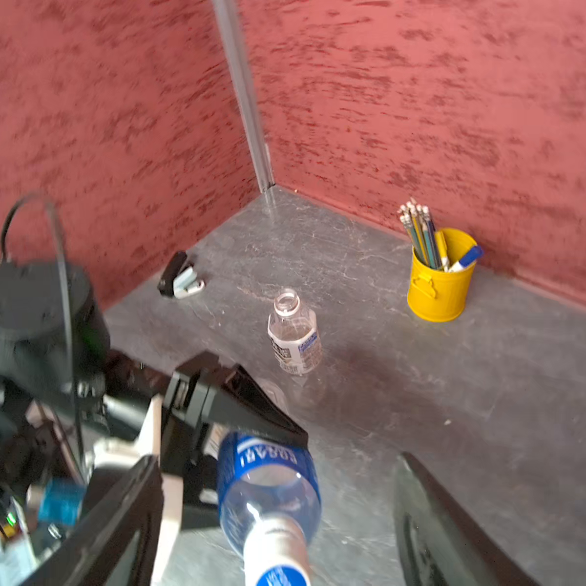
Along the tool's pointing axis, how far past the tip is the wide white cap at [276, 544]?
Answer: Close to 2.6 cm.
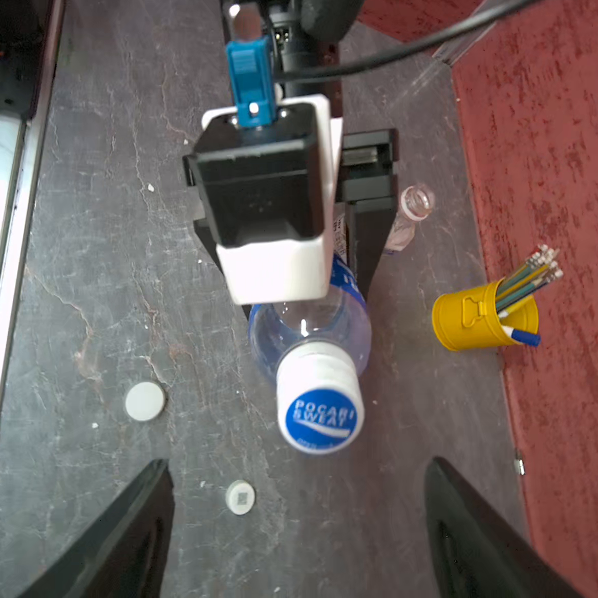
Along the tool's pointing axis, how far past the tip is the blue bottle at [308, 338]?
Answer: Close to 5.4 cm.
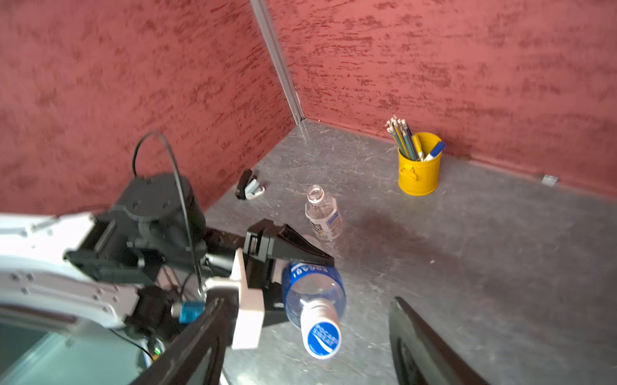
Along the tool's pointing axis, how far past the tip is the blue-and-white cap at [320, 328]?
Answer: Close to 4.0 cm.
